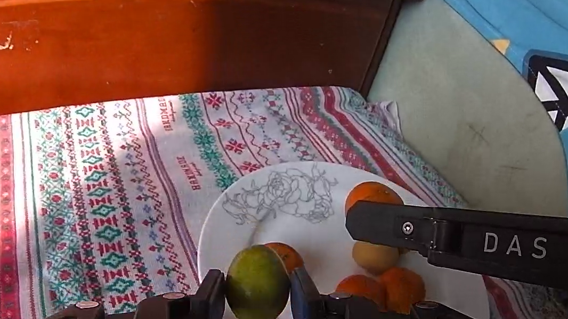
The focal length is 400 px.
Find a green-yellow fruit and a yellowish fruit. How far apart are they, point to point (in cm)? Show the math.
Green-yellow fruit: pixel (258, 282), depth ≈ 13.9 cm
Yellowish fruit: pixel (376, 258), depth ≈ 24.7 cm
Gap in the image plane ≈ 7.7 cm
Depth gap = 24.7 - 13.9 = 10.8 cm
Distance = √(gap in the image plane² + depth gap²) = √(7.7² + 10.8²) = 13.3 cm
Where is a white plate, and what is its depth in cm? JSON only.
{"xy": [293, 203], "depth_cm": 29.2}
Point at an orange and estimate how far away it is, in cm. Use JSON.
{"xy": [403, 285], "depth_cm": 22.4}
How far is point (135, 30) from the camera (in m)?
0.301
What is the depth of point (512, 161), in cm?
30.4
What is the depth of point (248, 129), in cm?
34.9
